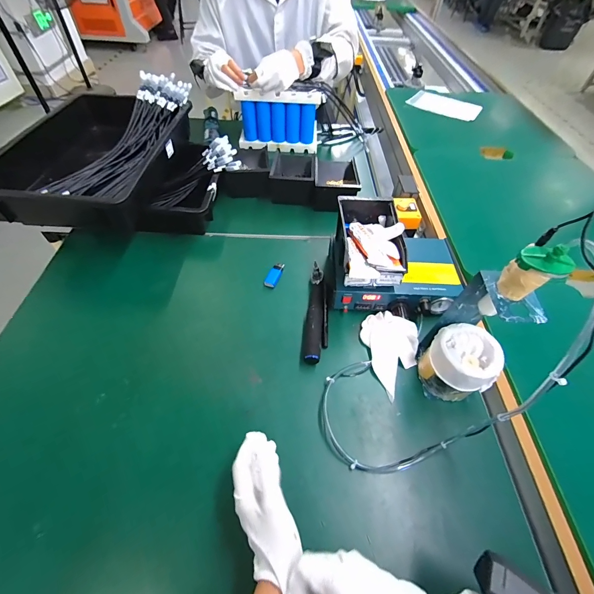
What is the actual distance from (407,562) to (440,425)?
0.18 metres

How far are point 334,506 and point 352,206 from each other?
1.612ft

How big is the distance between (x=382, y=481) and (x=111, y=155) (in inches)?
33.34

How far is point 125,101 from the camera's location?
868mm

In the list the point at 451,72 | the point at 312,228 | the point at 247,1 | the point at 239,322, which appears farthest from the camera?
the point at 451,72

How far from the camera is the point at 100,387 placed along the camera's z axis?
0.48m

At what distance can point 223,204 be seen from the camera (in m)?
0.79

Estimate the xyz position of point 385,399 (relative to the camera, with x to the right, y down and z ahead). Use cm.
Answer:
(13.7, 15.9, 48.4)

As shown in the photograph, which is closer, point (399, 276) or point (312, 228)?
point (399, 276)

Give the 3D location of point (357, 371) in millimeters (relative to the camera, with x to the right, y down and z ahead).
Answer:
(99, 121, 506)

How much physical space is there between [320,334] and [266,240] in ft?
0.89

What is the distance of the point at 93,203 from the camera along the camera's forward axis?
51.7cm

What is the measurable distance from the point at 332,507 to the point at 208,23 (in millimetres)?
1308

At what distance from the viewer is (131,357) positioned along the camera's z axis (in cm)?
51.2

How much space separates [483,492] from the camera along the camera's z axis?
0.41m

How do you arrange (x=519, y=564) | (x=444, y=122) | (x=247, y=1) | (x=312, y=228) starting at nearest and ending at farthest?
(x=519, y=564) → (x=312, y=228) → (x=247, y=1) → (x=444, y=122)

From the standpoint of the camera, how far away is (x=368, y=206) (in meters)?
0.59

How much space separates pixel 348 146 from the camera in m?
1.01

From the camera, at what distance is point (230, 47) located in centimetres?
100.2

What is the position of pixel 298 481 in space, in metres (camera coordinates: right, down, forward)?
(0.001, 0.248, 0.418)

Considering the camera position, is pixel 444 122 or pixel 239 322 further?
pixel 444 122

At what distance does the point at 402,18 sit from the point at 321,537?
2.89m

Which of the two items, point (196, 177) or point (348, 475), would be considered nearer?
point (348, 475)
